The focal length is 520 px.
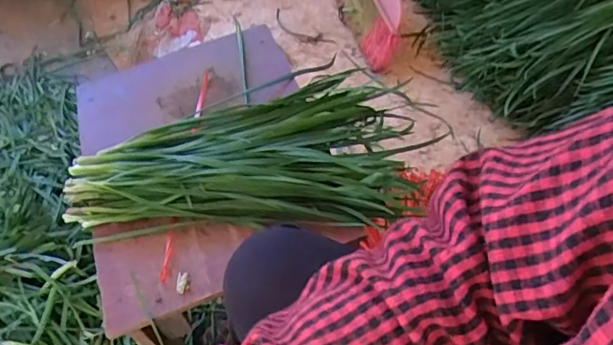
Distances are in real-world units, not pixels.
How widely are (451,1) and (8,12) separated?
1198 mm

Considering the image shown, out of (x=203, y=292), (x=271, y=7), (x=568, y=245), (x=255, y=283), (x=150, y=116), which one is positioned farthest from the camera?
(x=271, y=7)

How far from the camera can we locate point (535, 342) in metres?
0.28

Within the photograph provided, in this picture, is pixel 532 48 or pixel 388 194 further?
pixel 532 48

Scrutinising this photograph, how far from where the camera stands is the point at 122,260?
0.62 metres

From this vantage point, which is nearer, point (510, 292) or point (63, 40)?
point (510, 292)

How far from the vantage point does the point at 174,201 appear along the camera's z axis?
2.052 ft

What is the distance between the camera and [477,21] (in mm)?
1129

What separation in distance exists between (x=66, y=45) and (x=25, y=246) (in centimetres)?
71.7

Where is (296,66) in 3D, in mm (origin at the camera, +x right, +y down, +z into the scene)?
(-25, -257, 1263)

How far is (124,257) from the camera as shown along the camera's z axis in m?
0.63

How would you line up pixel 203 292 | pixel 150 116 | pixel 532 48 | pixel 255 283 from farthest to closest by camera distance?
1. pixel 532 48
2. pixel 150 116
3. pixel 203 292
4. pixel 255 283

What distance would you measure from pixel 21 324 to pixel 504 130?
2.979 ft

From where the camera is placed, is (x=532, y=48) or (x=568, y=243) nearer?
(x=568, y=243)

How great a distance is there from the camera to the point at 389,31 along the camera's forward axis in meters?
1.19

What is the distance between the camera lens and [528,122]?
1.00 m

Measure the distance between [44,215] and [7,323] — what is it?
8.53 inches

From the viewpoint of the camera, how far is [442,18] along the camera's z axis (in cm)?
117.6

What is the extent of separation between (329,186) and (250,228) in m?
0.11

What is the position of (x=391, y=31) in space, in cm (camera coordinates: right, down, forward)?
(19.4, -32.0, 118.7)

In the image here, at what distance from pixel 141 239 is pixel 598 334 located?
0.54 m

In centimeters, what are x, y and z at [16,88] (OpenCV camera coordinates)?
(-71.1, -20.5, 127.4)

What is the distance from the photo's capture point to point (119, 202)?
626 millimetres
